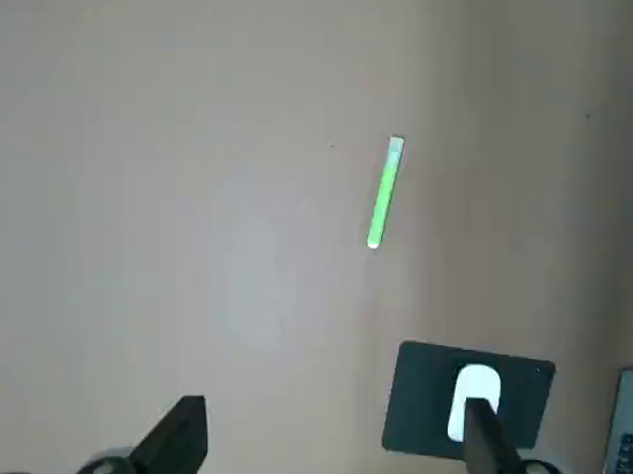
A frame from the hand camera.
Input: up or down in the cam view to aim at the green pen
Output: up
Input: Need the left-right offset of the green pen wrt the fingertips. (Unit: cm) Just the number. Positive means right.
Output: 3.4
Input: How much reach is still needed along the approach axis to get level with the green pen, in cm? Just the number.
Output: 39.0
